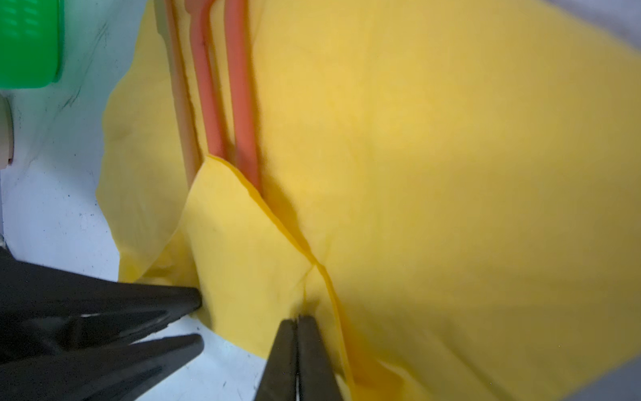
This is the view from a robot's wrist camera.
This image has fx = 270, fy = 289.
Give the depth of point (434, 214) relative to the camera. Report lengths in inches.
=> 2.9 inches.
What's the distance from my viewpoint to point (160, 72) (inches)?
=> 4.8 inches.
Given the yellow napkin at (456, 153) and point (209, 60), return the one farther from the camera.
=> Point (209, 60).
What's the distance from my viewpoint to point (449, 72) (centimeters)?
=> 6.5 centimeters.
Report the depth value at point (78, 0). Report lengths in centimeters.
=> 17.6 centimeters.
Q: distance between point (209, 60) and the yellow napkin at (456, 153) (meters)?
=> 0.097 meters.
